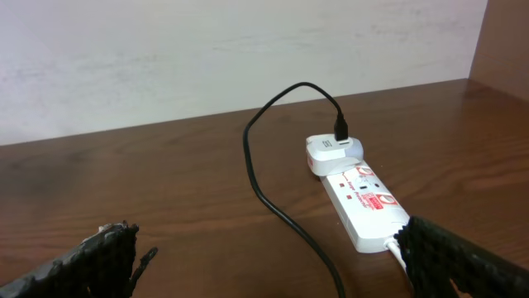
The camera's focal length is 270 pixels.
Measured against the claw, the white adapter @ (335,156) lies right.
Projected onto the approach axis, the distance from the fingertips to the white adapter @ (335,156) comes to 23.2 centimeters.
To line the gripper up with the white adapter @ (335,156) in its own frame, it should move 9.0 centimeters to the right and 7.8 centimeters down.
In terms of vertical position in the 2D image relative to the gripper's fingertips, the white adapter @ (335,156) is further up.
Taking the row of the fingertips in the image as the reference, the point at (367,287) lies below it.
